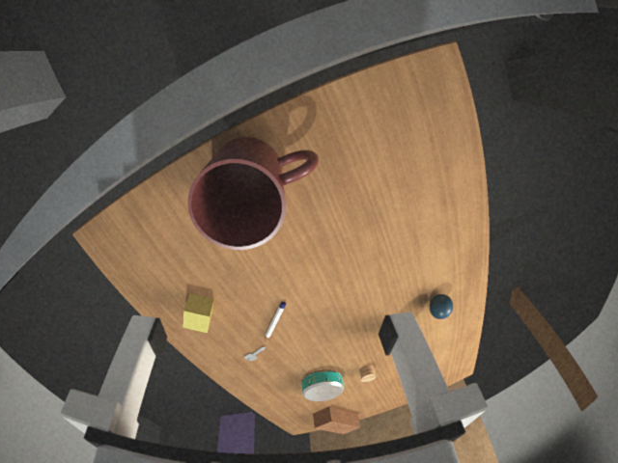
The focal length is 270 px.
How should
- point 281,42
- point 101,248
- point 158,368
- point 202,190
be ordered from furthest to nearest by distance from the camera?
point 158,368
point 101,248
point 202,190
point 281,42

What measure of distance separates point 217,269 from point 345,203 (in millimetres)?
189

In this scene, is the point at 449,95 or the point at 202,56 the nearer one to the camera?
the point at 449,95

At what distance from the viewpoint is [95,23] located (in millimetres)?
701

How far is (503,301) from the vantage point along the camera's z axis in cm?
193.0

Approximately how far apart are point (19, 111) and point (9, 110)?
0.088 meters

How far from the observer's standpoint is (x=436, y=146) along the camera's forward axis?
303mm

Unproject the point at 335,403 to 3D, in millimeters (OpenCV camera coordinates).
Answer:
(77, 428, 591)

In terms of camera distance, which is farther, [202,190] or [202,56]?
[202,56]

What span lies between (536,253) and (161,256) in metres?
2.501

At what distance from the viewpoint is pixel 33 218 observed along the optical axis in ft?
0.310

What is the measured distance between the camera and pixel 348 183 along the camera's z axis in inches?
12.39

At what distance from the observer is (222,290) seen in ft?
1.218

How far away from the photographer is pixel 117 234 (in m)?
0.308

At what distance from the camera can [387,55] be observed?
3.246 ft

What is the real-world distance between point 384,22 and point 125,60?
1299 mm

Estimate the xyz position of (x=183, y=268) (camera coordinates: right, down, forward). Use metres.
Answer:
(-0.171, 0.052, 0.346)
